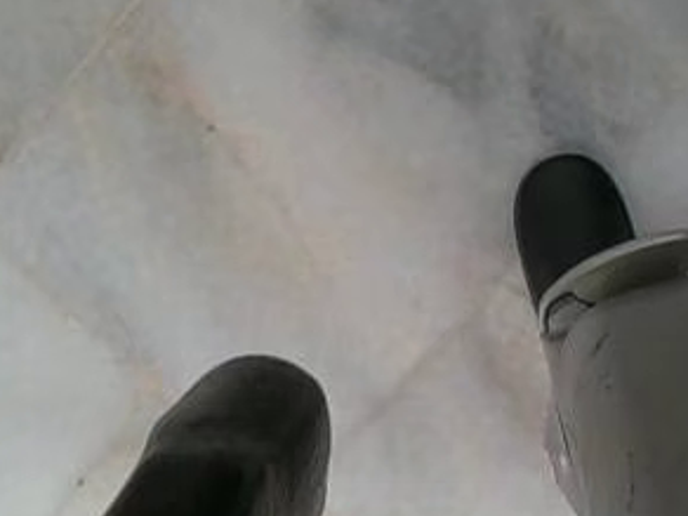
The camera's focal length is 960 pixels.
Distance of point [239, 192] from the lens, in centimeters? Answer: Maybe 59.5 cm.
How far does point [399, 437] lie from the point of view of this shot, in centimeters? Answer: It's about 60.0 cm away.
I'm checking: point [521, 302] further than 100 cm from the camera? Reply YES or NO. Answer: NO.
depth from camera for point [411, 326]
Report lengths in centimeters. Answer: About 59.0 cm.
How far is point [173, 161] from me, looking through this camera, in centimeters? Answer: It's 59.9 cm away.
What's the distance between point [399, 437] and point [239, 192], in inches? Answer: Looks like 7.0 in.
